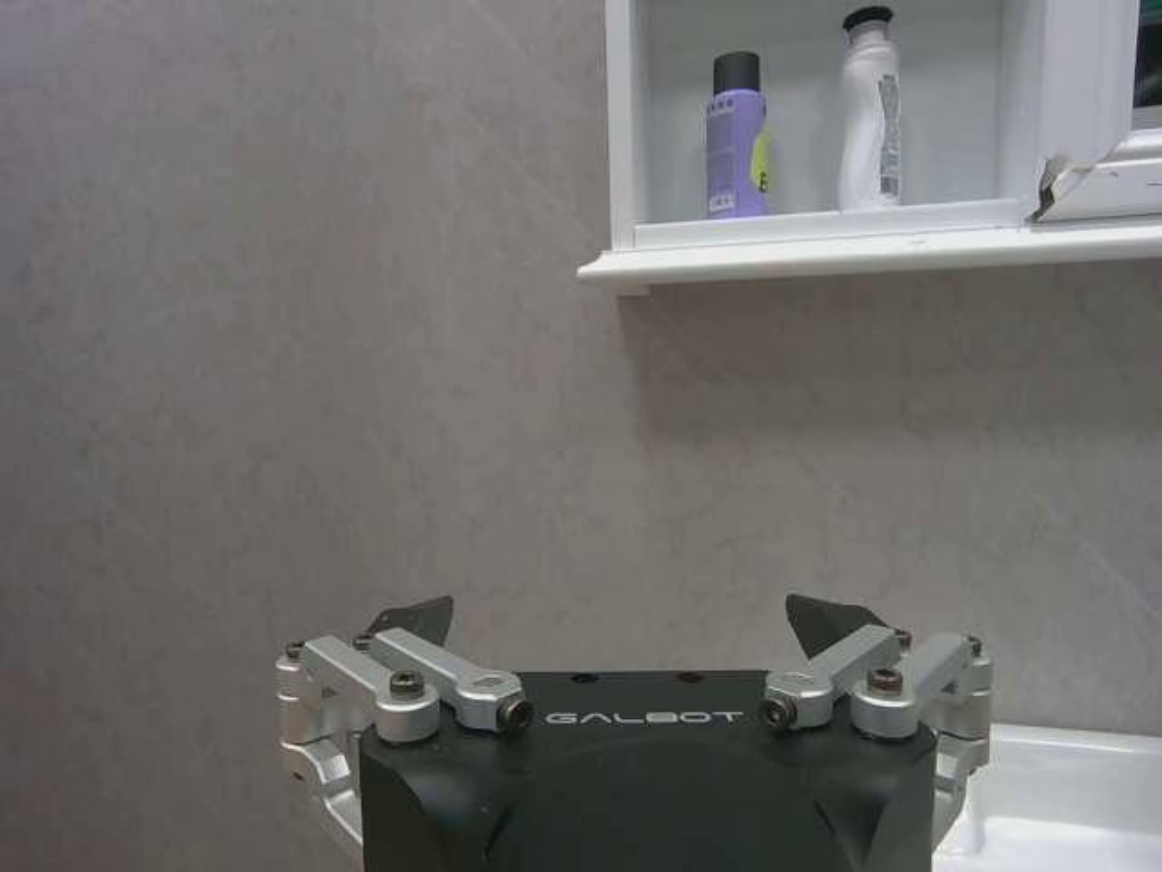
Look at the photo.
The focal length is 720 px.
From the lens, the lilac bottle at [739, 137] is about 18 inches away.
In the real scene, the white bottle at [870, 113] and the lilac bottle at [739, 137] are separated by 3 inches, point to point.
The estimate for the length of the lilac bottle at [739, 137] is 4 inches.
